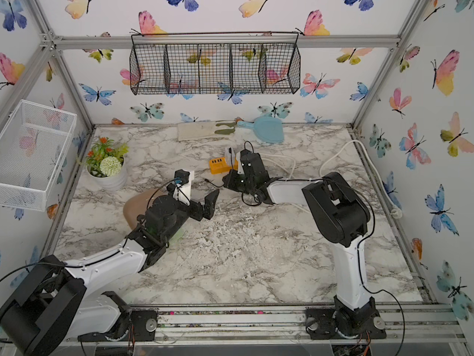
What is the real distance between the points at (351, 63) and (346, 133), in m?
0.31
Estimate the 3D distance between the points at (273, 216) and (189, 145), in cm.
44.2
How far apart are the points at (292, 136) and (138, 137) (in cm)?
65.6
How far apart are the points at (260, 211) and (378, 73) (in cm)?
69.2
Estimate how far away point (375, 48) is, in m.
0.99
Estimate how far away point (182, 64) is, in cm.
99.8
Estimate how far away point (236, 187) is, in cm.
93.1
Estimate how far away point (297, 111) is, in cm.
122.4
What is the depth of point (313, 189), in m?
0.59
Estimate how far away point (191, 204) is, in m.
0.73
